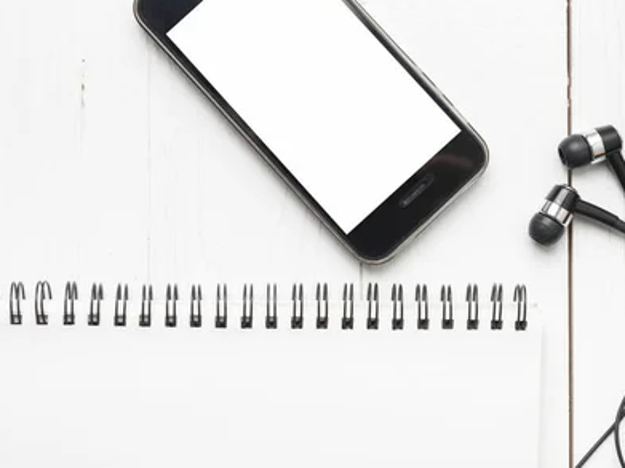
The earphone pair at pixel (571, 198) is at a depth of 58 cm.
